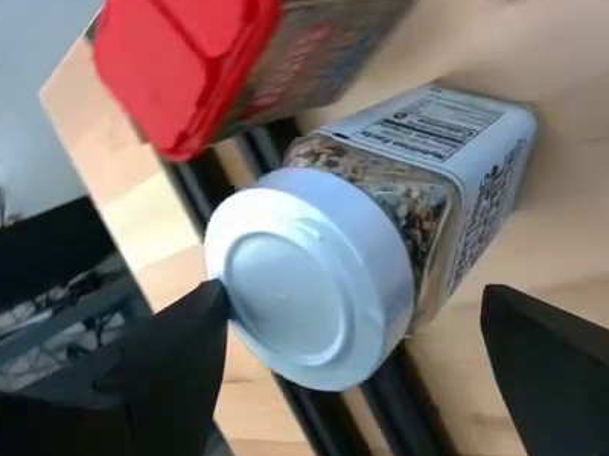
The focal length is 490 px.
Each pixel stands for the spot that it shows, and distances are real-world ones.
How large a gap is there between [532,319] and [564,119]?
0.298 feet

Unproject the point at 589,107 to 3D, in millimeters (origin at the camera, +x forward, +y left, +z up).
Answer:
(145, -85, 36)

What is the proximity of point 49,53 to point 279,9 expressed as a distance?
73.70 inches

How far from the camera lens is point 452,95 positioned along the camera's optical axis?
15.3 centimetres

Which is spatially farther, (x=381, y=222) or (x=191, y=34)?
(x=191, y=34)

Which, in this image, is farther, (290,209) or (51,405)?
(290,209)

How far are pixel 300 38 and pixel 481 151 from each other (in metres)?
0.05

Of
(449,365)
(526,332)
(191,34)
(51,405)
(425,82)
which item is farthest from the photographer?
(449,365)

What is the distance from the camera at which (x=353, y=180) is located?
97 millimetres

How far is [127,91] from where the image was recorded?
0.14 metres

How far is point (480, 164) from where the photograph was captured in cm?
11.8

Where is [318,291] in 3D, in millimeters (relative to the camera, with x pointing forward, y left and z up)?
(90, -3, -11)

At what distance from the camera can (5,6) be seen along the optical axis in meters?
1.72

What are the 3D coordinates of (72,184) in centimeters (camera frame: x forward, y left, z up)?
(190.3, 90.4, 16.9)

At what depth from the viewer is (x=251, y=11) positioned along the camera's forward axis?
0.10m

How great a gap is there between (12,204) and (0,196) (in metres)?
0.11

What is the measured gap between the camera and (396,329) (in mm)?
92

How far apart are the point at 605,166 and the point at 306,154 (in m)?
0.10

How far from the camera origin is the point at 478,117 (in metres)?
0.14

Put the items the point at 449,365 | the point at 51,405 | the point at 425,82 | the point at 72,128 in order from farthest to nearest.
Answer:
the point at 72,128 → the point at 449,365 → the point at 425,82 → the point at 51,405

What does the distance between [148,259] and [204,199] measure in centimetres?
9.7

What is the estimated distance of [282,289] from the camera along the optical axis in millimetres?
95

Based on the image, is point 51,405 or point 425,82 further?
point 425,82
